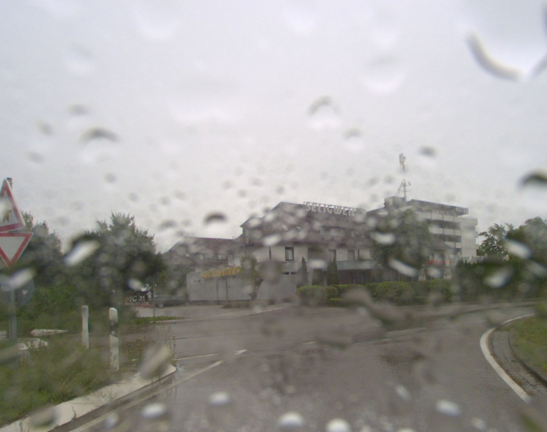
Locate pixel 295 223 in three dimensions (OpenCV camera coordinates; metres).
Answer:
(2.63, 0.95, 49.11)

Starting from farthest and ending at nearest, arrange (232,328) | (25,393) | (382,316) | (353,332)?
1. (382,316)
2. (232,328)
3. (353,332)
4. (25,393)

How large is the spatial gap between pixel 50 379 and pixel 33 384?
0.95m

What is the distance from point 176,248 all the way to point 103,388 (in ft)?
235

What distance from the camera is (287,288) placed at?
38.6 meters

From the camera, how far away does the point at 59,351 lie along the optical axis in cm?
643

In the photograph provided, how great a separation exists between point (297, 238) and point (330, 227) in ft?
18.9

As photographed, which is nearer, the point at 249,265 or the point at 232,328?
the point at 232,328

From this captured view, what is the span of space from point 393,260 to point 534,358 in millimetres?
26253

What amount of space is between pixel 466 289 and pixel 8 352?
2697 centimetres

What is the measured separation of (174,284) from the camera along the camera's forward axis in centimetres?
5907

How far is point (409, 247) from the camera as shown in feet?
104

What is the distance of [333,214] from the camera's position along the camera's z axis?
2180 inches

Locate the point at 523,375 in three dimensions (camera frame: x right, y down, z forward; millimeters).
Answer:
(3951, 2454, 5922)

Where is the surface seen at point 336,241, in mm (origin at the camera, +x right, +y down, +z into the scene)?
(7740, 3092, 49148)

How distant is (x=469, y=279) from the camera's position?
91.7ft

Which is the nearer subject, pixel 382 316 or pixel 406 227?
pixel 382 316

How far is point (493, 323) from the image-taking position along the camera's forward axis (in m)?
12.1

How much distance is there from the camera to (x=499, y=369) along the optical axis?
20.6 ft

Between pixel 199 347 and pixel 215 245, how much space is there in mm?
69680

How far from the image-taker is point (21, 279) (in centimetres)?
2382

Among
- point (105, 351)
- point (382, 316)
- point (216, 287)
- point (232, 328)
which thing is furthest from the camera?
point (216, 287)
